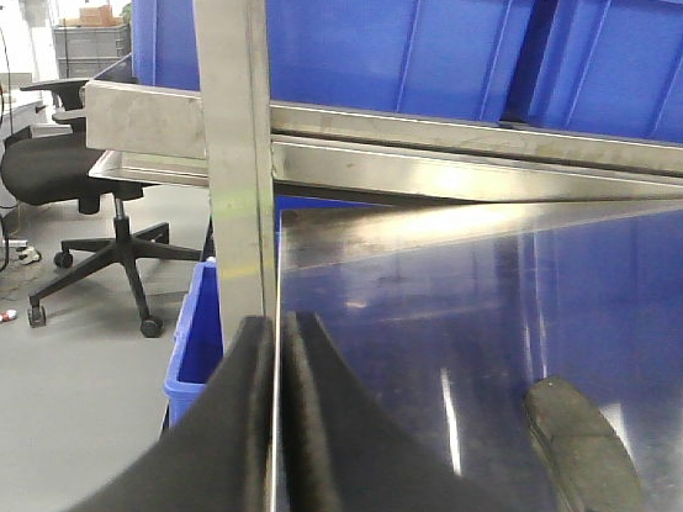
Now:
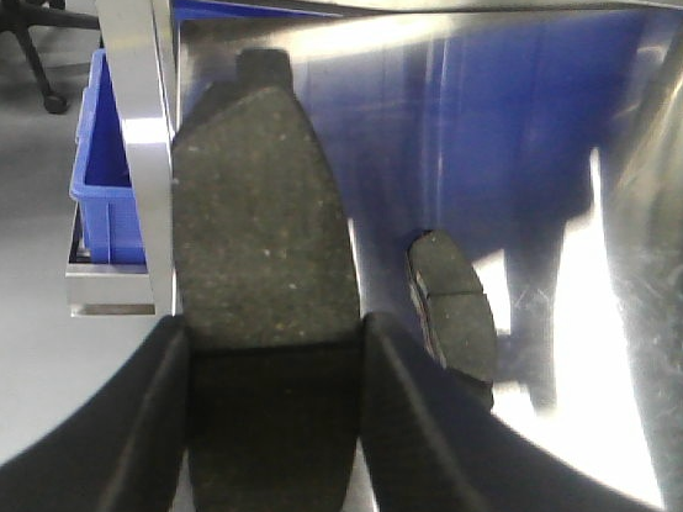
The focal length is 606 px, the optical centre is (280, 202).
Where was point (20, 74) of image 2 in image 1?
[123, 301]
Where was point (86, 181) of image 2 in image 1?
[180, 379]
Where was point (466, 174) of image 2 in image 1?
[576, 332]
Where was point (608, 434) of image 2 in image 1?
out of view
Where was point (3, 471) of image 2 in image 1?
on the gripper
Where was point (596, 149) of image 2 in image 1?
out of view
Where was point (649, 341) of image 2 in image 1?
out of view
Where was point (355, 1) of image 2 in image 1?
[442, 193]
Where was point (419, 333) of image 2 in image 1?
[548, 480]
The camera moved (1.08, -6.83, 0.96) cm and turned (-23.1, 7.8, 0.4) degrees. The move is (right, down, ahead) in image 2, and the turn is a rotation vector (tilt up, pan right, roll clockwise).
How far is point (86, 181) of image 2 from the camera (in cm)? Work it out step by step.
In image 1: (180, 379)
Lens distortion: small
With the camera's turn undone = (180, 379) rotated by (23.1, -7.8, -0.4) degrees = (97, 132)
Disparity in y = 132 − 181 = -49 px
Pixels from centre = 132 − 202 = -70 px
Depth = (focal length × move down − pixels from centre × move ahead) ÷ disparity = (606 × (-6.83) − (-70) × 0.96) ÷ (-49) = (-4138.98 − (-67.2)) ÷ (-49) = -4071.78 ÷ (-49) = 83.1 cm
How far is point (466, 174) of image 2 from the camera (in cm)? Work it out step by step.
In image 1: (576, 332)
Lens distortion: small
With the camera's turn undone = (576, 332) rotated by (23.1, -7.8, -0.4) degrees = (478, 82)
Disparity in y = 82 − 174 = -92 px
Pixels from centre = 82 − 202 = -120 px
Depth = (focal length × move down − pixels from centre × move ahead) ÷ disparity = (606 × (-6.83) − (-120) × 0.96) ÷ (-92) = (-4138.98 − (-115.2)) ÷ (-92) = -4023.78 ÷ (-92) = 43.7 cm
